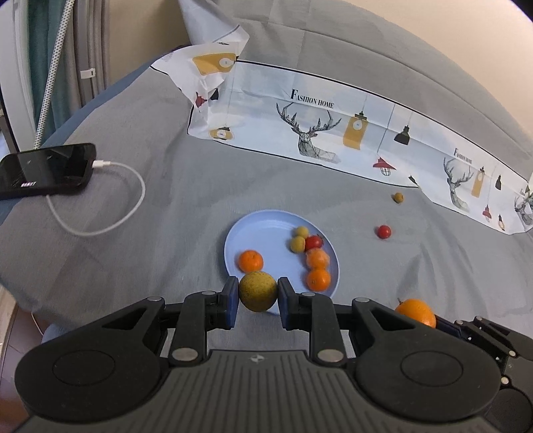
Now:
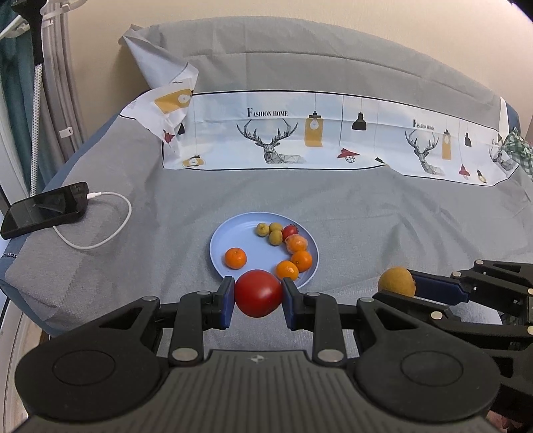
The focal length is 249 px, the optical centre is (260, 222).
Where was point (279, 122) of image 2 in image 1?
[323, 113]
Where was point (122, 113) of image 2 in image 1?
[153, 65]
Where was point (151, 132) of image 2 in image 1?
[182, 92]
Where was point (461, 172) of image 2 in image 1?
[485, 212]
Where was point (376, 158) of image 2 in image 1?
[410, 177]
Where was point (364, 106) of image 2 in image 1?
[412, 121]
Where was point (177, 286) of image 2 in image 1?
[179, 280]
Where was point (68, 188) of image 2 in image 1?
[73, 148]
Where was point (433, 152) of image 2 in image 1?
[464, 185]
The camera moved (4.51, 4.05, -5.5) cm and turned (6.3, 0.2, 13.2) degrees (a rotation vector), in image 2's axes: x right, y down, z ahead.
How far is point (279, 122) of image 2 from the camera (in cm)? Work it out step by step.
Match in image 1: (323, 113)
Lens distortion: too large to triangulate
Estimated depth: about 73.2 cm
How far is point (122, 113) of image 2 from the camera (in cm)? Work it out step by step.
Match in image 1: (153, 65)
Lens distortion: too large to triangulate
Estimated depth: about 48.7 cm
